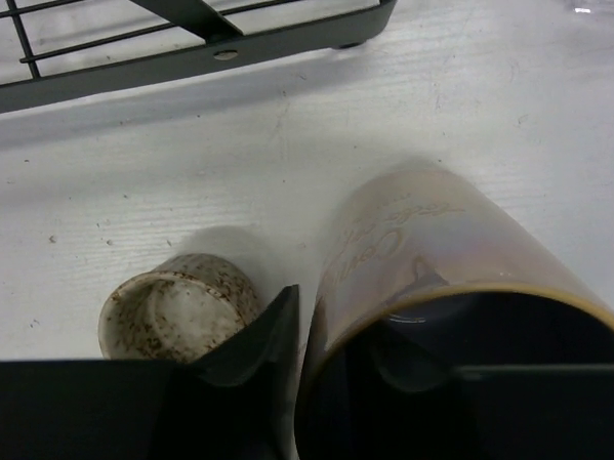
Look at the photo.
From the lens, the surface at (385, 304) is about 0.097m away.
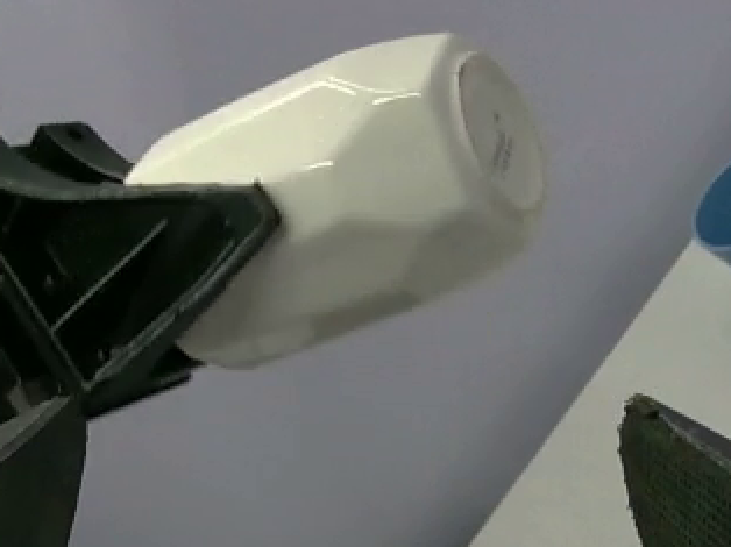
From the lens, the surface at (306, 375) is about 0.789m away.
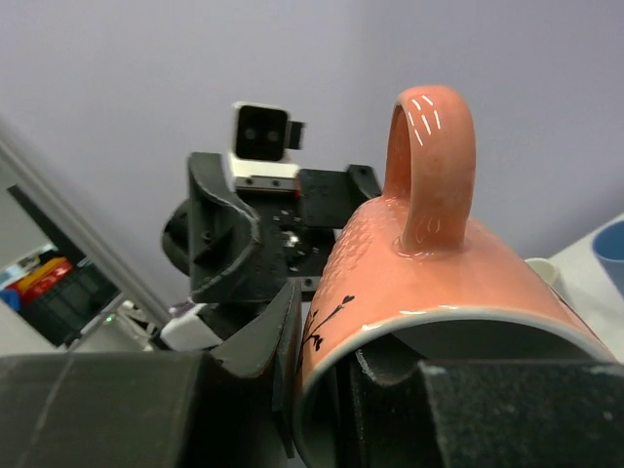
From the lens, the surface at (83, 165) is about 0.654m away.
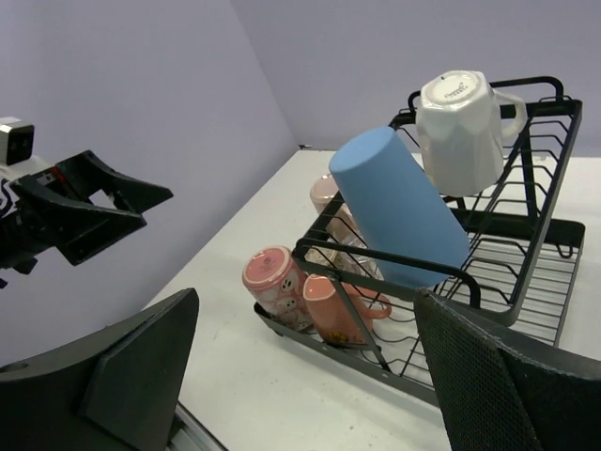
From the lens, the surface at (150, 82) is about 0.820m away.
